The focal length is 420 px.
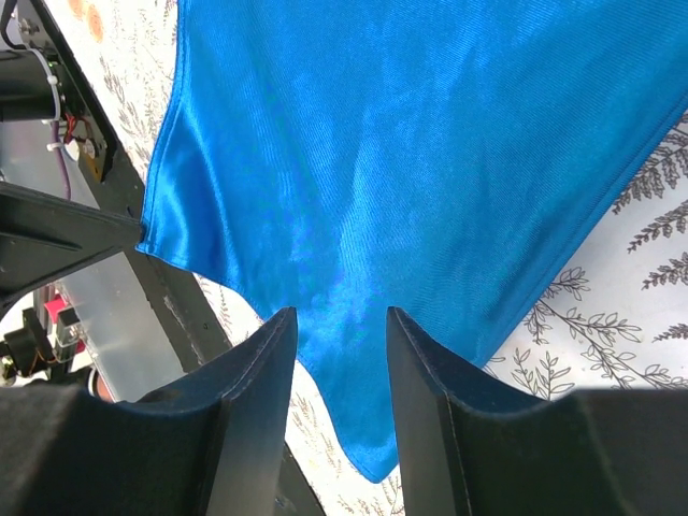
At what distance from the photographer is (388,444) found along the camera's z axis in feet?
0.737

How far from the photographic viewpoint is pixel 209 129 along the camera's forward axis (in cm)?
25.9

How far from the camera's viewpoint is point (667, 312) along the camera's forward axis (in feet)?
0.426

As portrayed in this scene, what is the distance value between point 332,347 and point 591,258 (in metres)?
0.144

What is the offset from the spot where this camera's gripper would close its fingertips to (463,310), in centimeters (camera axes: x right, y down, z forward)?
(5.1, 0.1, 2.6)

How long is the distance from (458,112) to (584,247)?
6.4cm

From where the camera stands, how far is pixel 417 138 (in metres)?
0.168

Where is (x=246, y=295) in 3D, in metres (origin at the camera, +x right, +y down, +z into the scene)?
(-0.066, 0.022, 0.284)

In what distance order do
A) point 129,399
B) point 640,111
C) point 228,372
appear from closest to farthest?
point 228,372 < point 640,111 < point 129,399

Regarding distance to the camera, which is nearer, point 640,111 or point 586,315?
point 640,111

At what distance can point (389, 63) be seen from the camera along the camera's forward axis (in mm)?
166

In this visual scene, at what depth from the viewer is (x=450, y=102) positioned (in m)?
0.153

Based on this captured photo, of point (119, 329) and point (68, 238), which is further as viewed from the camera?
point (119, 329)

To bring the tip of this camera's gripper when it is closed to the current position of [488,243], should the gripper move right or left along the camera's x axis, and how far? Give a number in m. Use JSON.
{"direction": "right", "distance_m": 0.056}

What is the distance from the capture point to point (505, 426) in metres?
0.043

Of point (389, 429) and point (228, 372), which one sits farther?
point (389, 429)

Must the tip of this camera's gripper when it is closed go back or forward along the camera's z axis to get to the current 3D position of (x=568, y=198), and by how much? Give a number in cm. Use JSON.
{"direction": "back", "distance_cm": 1.8}

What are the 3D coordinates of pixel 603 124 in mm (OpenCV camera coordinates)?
(74, -40, 119)

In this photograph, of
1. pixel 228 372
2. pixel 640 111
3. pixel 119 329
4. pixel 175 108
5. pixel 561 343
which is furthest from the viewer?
pixel 119 329

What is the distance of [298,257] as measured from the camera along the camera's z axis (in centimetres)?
24.2

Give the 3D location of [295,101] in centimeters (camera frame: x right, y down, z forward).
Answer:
(-2.4, -7.9, 20.7)

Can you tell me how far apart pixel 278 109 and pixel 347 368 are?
14.4cm

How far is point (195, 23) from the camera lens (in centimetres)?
23.5

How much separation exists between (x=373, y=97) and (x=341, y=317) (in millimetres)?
115

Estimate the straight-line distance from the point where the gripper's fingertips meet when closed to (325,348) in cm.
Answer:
10.1

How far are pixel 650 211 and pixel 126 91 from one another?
1.178ft

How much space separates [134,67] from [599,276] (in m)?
0.332
